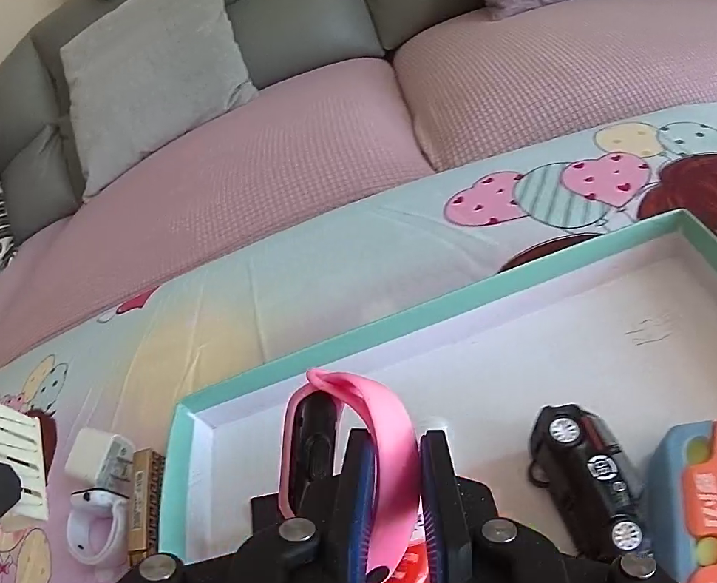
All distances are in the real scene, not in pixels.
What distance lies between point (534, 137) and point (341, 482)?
0.39 m

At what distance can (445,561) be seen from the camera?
0.07m

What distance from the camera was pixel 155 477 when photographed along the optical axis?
233 millimetres

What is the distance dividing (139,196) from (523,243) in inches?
23.10

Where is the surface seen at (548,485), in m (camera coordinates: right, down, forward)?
(0.073, 0.075, 0.154)

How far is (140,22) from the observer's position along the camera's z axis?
70.6cm

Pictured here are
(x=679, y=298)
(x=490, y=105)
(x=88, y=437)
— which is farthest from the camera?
(x=490, y=105)

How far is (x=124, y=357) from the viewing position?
0.34 meters

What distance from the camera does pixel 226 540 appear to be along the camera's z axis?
19.8 cm

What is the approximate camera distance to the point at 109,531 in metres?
0.23

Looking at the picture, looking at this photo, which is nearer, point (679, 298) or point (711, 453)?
point (711, 453)

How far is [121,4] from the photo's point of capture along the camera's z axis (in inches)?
28.44

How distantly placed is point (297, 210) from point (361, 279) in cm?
16.5

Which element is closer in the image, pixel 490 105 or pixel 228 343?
pixel 228 343

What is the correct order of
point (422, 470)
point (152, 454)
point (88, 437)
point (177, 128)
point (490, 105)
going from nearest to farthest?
point (422, 470) < point (152, 454) < point (88, 437) < point (490, 105) < point (177, 128)

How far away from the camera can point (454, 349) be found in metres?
0.22

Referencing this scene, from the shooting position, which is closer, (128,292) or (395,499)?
(395,499)

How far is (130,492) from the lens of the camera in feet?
0.74

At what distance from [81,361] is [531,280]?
0.39 m

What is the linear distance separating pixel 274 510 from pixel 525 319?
0.15 meters

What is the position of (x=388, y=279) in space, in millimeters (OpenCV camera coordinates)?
(18, -7, 280)

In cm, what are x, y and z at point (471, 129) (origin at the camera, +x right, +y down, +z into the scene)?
(10.9, -16.1, 42.0)

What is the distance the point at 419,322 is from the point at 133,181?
0.67 meters
